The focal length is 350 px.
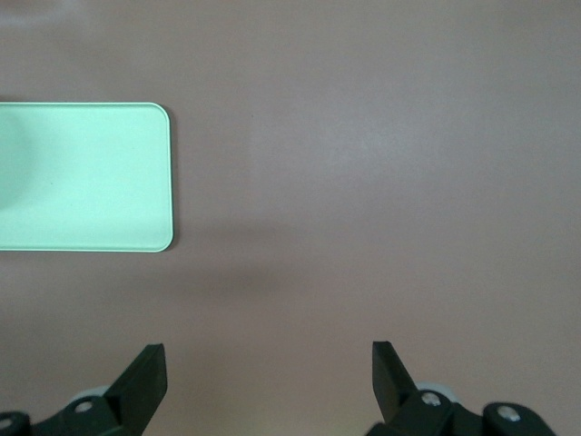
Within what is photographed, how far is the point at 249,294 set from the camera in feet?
2.148

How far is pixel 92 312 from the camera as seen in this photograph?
0.667 metres

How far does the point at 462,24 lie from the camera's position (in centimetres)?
58.7

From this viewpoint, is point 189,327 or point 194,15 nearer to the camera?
point 194,15

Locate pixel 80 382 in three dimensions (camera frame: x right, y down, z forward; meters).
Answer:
(-0.419, 0.322, 0.686)

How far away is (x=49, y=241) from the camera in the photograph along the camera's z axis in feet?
2.125

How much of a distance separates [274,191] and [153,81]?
286mm

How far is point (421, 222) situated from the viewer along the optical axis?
62.9 cm

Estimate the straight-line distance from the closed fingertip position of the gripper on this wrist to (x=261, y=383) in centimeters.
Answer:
57.4

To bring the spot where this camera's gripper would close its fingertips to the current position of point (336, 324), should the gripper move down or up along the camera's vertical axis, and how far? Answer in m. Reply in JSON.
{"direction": "down", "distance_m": 0.137}

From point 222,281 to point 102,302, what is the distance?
0.237m

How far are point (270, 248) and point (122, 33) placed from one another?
0.456 m

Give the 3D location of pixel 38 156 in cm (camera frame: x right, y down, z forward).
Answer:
(-45.9, -11.3, 62.8)

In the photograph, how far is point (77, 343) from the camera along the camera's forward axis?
67.6cm

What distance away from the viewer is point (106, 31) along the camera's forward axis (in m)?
0.605

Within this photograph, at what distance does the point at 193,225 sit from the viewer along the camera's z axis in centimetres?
64.2

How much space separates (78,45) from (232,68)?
274 millimetres

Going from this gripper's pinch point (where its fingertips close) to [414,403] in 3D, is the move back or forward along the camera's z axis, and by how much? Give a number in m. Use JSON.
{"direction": "back", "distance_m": 0.062}

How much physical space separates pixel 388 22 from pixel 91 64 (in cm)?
52.0

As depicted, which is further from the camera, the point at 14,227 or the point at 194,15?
the point at 14,227

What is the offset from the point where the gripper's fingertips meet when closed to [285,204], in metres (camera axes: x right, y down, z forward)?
(-0.002, -0.086, 0.469)

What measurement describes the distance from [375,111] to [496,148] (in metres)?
0.222

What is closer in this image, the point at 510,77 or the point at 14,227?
the point at 510,77

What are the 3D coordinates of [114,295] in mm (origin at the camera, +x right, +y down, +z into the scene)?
(-337, 144, 662)

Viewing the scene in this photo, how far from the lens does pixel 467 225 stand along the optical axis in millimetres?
627
